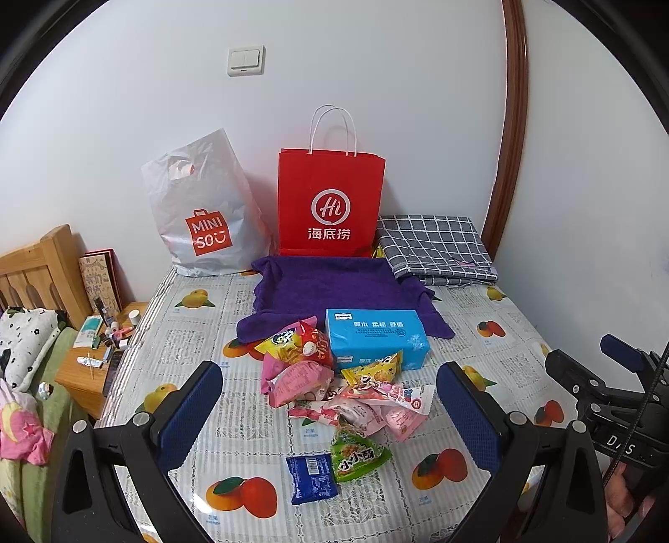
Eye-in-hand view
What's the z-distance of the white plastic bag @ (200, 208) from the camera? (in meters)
About 0.452 meters.
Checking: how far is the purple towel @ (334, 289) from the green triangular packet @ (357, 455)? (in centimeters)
Just about 35.9 centimeters.
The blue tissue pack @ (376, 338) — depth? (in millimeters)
Roughly 366 millimeters.
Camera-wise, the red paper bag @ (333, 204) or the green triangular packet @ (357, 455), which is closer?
The nearer one is the green triangular packet.
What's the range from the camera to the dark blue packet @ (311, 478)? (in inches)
The dark blue packet @ (311, 478) sits about 9.0 inches away.
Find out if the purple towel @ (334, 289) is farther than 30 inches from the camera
nope
